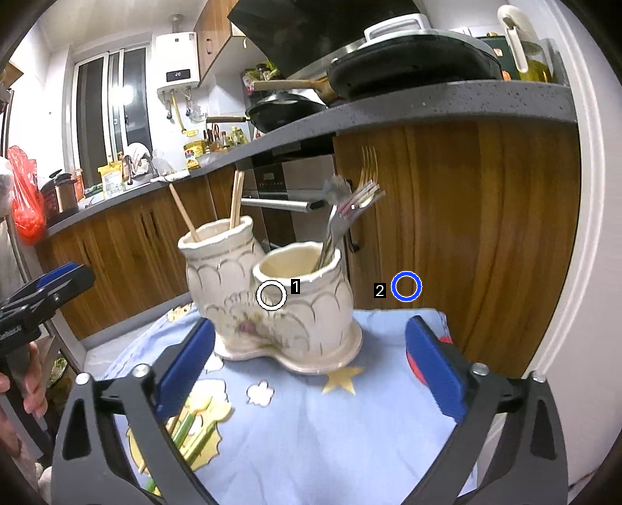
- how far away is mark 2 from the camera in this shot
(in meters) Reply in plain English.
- The depth at mark 2 is 0.42 m.
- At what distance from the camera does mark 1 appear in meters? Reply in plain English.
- From the lens, mark 1 is about 0.19 m away.
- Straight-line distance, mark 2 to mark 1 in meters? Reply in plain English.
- Between mark 2 and mark 1, the distance is 0.32 m.
